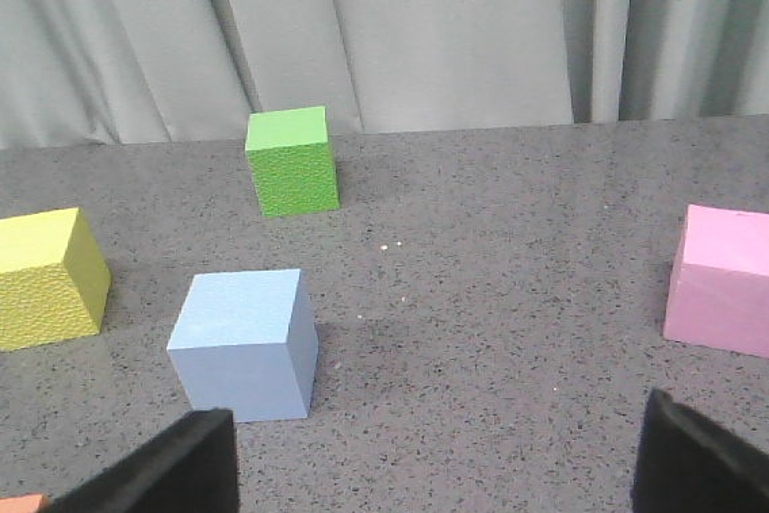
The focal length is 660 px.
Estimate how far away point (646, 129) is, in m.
0.607
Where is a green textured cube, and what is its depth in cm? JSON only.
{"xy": [289, 152], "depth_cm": 49.6}
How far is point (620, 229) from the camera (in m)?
0.493
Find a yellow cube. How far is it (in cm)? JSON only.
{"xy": [54, 274], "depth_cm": 40.1}
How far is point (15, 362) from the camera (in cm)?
42.1
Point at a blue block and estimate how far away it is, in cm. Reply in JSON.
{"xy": [244, 339], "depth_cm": 33.6}
